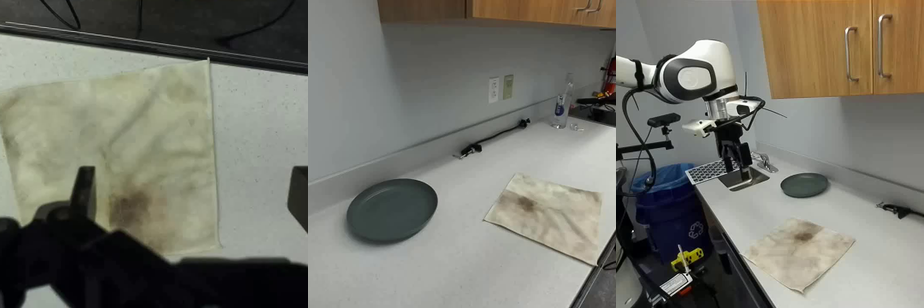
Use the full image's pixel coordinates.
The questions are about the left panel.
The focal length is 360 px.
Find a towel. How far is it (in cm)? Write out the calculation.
Position in the image: (120, 126)
Edges: (11, 182), (215, 154)
Span in the image = sqrt((215 - 11)^2 + (182 - 154)^2) = 206 px
Physical span: about 29.3 cm
Depth = focal length * physical span / span in the image = 360 * 29.3 / 206 = 51.2 cm
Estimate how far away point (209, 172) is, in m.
0.512
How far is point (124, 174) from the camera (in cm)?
51.1
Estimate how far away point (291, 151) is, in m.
0.505
